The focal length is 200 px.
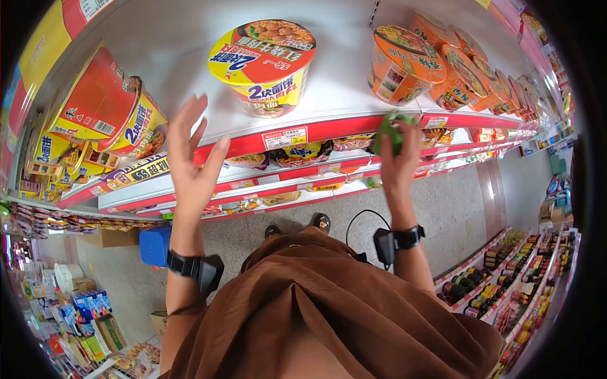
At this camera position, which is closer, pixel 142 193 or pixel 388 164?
pixel 388 164

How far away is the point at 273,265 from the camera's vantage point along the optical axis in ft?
0.51

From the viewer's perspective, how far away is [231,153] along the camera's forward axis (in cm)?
30.6

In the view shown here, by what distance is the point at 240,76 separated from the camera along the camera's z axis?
0.19m

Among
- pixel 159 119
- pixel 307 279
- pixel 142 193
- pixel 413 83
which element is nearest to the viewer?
pixel 307 279

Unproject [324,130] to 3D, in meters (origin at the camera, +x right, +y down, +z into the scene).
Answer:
(0.059, -0.089, 0.312)

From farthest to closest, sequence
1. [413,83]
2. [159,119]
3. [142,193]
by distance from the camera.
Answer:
[142,193] > [159,119] > [413,83]

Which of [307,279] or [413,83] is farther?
[413,83]

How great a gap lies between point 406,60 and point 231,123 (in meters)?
0.29

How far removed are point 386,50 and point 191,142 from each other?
0.32 meters

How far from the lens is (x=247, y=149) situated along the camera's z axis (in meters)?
0.31

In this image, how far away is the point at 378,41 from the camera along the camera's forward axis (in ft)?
0.68

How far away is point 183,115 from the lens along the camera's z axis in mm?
200

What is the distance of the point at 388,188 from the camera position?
30.0 cm

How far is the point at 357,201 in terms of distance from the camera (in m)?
1.31

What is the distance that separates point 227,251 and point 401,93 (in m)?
1.31

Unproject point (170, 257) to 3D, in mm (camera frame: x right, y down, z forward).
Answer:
(-181, 111, 241)

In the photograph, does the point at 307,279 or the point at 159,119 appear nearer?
the point at 307,279

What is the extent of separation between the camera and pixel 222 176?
0.58 m

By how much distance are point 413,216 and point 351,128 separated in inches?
7.53

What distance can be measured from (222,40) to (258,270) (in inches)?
11.44

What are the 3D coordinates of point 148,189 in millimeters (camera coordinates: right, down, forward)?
(-587, 19, 655)

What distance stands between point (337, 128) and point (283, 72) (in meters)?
0.15
